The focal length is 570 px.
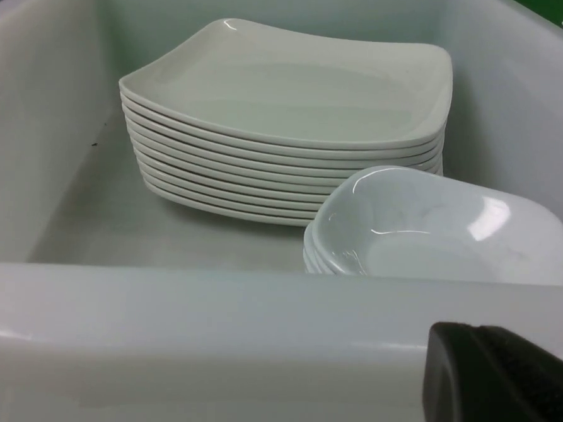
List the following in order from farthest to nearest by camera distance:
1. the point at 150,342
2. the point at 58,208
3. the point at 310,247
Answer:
the point at 58,208, the point at 310,247, the point at 150,342

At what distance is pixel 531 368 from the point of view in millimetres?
99

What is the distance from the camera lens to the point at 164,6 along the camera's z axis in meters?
0.576

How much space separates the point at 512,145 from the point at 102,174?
33.8 cm

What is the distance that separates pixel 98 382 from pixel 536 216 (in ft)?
0.841

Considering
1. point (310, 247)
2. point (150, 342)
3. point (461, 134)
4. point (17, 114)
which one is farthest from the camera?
point (461, 134)

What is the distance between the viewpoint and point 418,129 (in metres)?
0.398

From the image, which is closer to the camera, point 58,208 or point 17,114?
point 17,114

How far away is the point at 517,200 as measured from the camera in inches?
12.82

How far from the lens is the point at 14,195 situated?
1.251ft

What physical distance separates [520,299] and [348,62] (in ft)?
1.371

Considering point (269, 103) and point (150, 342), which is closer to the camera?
point (150, 342)

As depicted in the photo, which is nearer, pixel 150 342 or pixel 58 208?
pixel 150 342

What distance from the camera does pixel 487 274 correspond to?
313mm

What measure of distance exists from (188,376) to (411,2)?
21.02 inches

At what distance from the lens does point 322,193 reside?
38.9 cm

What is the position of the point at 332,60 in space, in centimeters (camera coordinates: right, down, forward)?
(4.8, -14.3, 54.3)

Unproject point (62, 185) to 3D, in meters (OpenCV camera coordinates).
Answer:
(-0.182, -0.021, 0.469)

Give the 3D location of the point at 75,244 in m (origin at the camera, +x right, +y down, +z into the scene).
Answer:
(-0.151, 0.025, 0.412)

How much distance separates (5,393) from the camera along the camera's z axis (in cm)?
14.4

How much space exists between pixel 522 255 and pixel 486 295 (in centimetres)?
17.1

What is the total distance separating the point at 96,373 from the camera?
0.455ft

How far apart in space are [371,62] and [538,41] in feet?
0.502
